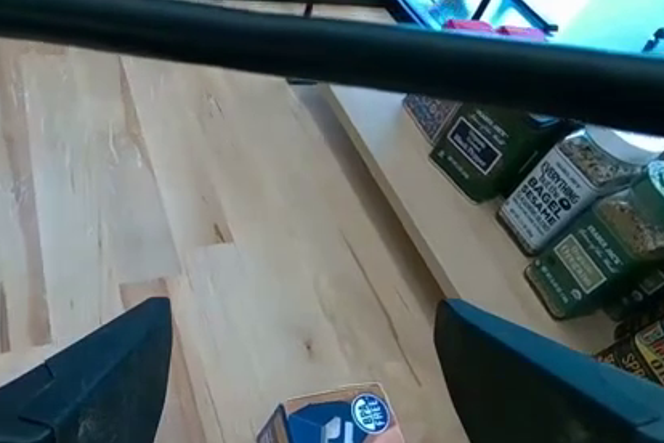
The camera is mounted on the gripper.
If the camera panned right, would the white lid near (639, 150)'s distance from the centre of the view grow?
[A] yes [B] no
[B]
In the camera's view, shifting the gripper which way, left or right, would narrow the sideways gap to the white lid?
[A] right [B] left
[A]
